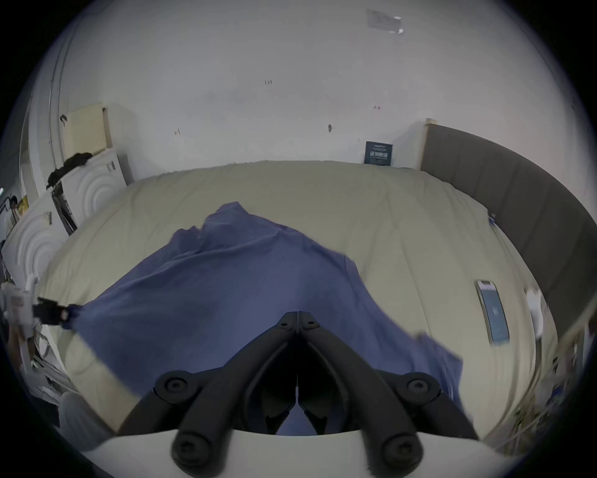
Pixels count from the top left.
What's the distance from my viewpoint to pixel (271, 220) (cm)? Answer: approximately 41.4 cm
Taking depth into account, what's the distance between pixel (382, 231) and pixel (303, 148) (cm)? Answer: approximately 79.2 cm
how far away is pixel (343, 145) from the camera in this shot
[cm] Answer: approximately 93.1 cm
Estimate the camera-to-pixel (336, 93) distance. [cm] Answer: approximately 74.4 cm
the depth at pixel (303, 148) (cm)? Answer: approximately 95.5 cm
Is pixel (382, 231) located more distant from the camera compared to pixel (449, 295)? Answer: yes
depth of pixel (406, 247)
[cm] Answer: approximately 33.6 cm
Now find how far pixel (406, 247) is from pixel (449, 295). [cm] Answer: approximately 13.8 cm
